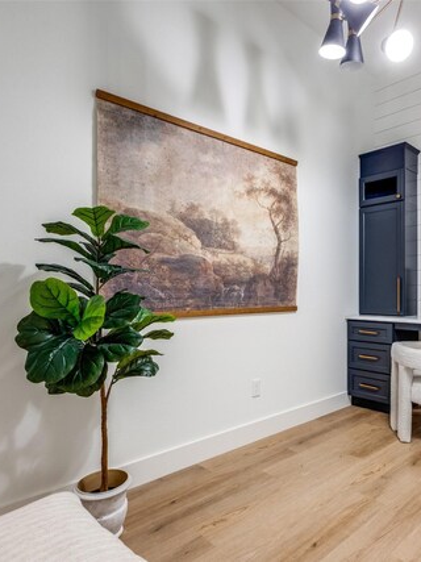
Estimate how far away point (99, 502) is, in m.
1.623
